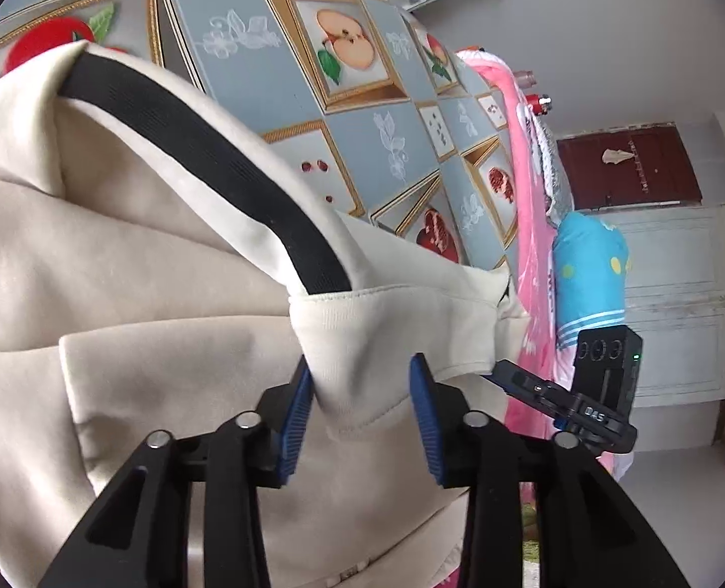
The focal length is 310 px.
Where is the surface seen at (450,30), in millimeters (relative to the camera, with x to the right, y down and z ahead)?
(547, -1628, 1329)

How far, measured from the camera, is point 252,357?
4.42 inches

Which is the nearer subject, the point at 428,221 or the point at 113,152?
the point at 113,152

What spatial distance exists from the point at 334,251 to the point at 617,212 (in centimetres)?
304.6

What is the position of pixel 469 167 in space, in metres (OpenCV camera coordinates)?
(0.134, -0.158, 0.348)

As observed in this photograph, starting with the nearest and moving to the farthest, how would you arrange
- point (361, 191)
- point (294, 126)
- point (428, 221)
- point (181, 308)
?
point (181, 308) → point (294, 126) → point (361, 191) → point (428, 221)

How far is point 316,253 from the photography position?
0.376 ft

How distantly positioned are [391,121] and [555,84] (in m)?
2.53

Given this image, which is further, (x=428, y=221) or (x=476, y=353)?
(x=428, y=221)

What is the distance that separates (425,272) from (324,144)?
101 mm

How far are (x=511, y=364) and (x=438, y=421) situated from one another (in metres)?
0.17

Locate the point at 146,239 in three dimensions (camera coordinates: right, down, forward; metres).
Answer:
(-0.072, -0.018, 0.083)

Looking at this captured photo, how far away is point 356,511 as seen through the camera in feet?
0.52

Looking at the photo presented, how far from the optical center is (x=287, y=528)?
121mm

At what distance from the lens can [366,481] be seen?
0.543 feet

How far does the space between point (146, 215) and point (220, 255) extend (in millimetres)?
33

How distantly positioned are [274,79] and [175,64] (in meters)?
0.06

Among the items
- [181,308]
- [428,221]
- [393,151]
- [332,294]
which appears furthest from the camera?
[428,221]

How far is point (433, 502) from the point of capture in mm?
214

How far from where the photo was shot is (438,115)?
30.2 cm

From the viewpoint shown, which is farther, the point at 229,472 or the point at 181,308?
the point at 181,308

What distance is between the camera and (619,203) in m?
1.95

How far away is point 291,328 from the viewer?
0.12 metres
